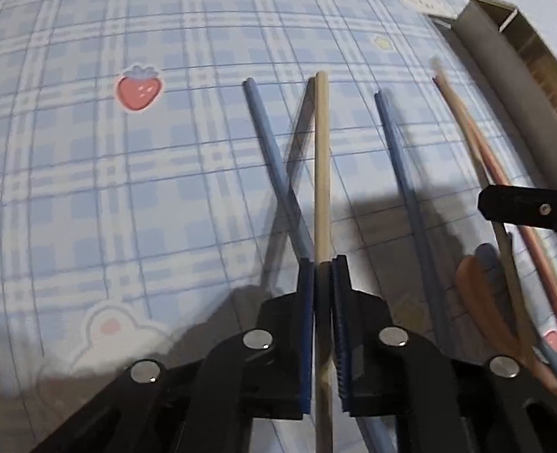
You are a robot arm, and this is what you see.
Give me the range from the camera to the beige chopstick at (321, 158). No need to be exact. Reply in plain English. I'd estimate 166 mm.
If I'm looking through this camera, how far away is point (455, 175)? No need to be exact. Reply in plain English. Roughly 202 mm.
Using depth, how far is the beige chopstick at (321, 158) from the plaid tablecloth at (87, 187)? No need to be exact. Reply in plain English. About 111 mm apart.
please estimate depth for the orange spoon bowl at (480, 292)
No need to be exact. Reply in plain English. Its depth is about 164 mm.
